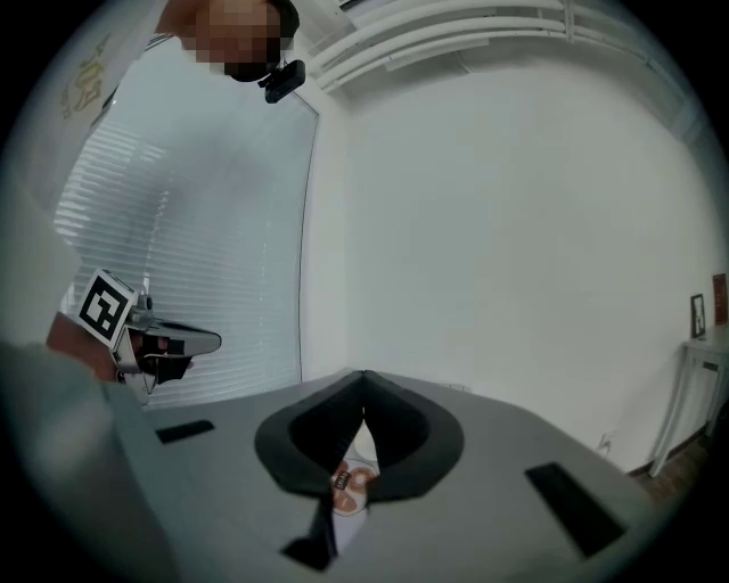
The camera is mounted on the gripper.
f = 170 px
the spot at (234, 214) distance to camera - 47.4 centimetres.
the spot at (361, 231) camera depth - 88.7 centimetres.
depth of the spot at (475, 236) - 59.4 centimetres.
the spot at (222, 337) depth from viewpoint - 43.1 centimetres.
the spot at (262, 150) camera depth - 54.1 centimetres.
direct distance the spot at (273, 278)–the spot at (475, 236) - 79.5 centimetres.
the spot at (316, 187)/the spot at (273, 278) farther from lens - The spot at (316, 187).
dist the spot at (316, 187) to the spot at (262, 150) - 30.7 centimetres.
